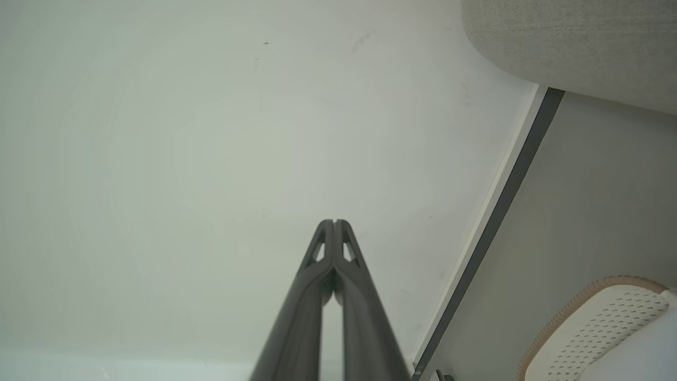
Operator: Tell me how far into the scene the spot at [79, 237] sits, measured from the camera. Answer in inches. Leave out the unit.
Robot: 24.5
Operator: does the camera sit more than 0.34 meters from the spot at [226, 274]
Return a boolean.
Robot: true
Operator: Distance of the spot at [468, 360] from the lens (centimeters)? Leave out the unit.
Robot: 77.0
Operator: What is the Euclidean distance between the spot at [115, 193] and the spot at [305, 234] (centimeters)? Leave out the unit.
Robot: 44.1
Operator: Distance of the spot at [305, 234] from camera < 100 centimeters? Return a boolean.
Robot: true
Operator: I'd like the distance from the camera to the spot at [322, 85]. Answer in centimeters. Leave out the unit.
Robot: 47.8
